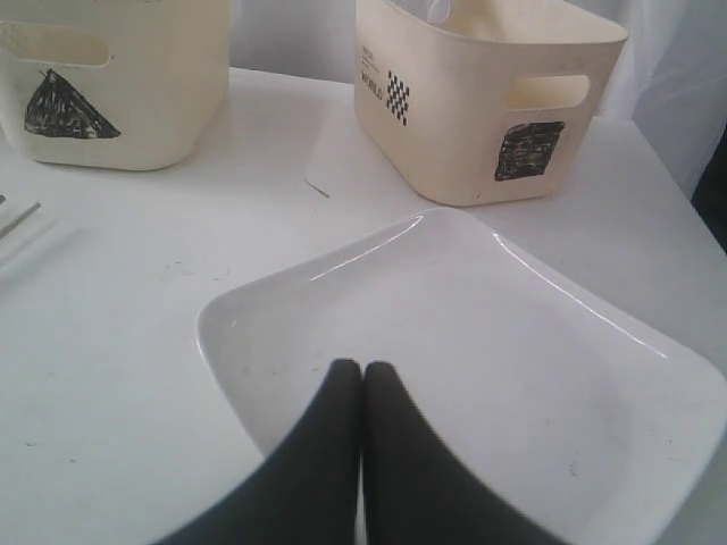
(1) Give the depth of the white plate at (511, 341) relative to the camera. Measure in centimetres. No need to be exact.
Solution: About 37 cm
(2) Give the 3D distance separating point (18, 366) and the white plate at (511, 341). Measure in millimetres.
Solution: About 303 mm
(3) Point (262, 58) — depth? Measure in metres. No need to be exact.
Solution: About 0.79 m
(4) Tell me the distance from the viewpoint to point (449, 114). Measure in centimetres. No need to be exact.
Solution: About 45 cm
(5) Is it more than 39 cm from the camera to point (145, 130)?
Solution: Yes
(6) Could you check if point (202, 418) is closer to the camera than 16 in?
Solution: Yes
